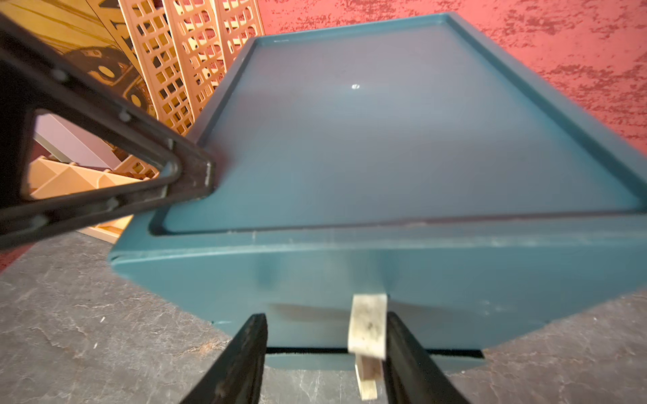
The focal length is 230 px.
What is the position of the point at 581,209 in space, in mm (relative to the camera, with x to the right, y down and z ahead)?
(81, 4, 70)

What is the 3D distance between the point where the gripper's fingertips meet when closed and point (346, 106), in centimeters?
10.2

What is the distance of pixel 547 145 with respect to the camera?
87mm

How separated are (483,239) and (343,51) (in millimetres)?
158

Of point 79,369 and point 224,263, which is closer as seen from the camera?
point 224,263

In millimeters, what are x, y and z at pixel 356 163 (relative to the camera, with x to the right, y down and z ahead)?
(15, -13, 94)

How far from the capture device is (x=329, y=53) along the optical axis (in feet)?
0.560

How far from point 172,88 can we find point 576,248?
1.733 feet

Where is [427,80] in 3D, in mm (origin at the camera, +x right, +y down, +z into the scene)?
(61, -62, 129)

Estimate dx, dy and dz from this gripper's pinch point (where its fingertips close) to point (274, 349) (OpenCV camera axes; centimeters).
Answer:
(-3.6, 6.1, 8.3)

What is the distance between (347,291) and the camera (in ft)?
0.295

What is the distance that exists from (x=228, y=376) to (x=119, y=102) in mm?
81

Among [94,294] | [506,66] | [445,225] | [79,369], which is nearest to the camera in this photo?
[445,225]

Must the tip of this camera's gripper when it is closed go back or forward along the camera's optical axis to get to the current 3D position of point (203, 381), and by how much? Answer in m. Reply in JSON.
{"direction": "back", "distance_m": 0.032}

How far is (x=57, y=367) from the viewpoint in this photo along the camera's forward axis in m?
0.264

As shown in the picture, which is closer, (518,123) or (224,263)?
(224,263)

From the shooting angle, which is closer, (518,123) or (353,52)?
(518,123)

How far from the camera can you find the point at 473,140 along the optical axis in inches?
3.72

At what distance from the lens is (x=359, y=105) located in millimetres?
121

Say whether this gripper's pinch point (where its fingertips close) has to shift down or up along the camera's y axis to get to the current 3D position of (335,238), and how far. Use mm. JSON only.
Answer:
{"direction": "up", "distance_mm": 39}

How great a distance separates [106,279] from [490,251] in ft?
1.496

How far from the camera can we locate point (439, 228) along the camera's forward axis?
0.222ft

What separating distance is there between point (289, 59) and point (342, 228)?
14.9 cm

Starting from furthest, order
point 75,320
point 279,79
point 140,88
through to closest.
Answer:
point 140,88 > point 75,320 > point 279,79

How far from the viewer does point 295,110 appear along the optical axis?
0.411 feet

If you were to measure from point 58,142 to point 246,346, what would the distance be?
45.9 cm

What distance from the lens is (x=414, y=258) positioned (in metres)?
0.070
